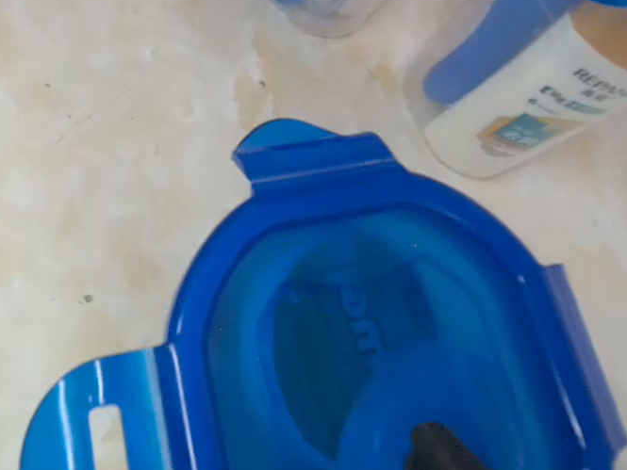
Prompt: So how far is the point at 400,28 from the point at 215,16 (centimetres)?
Response: 9.9 centimetres

Prompt: the depth at the point at 433,283 (centimetres)?
Response: 14.5 centimetres

Prompt: camera to the point at 141,176 distance pls
Use centimetres.
Response: 27.3 centimetres

Prompt: Which of these two is further from the camera: the point at 491,302, the point at 400,28?
Response: the point at 400,28

Prompt: i need the depth for the point at 215,16
Use centimetres.
Response: 30.4 centimetres

